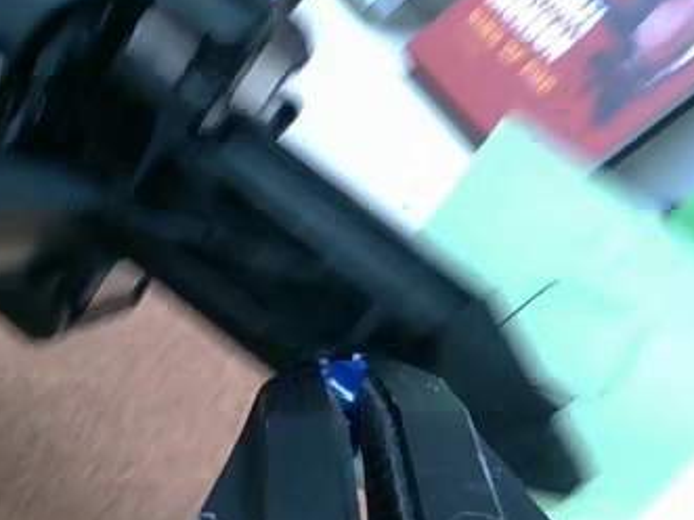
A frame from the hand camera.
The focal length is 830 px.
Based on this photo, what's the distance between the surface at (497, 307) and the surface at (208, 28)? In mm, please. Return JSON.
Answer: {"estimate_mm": 58}
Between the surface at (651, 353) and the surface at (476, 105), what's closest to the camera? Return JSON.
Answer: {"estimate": "surface at (651, 353)"}
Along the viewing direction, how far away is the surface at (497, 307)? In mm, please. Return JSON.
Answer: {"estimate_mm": 126}
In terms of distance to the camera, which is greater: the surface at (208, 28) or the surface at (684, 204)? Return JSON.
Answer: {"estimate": "surface at (684, 204)"}
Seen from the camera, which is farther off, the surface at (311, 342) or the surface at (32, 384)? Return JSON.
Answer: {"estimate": "surface at (32, 384)"}
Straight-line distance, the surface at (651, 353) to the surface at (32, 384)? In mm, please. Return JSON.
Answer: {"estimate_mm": 174}
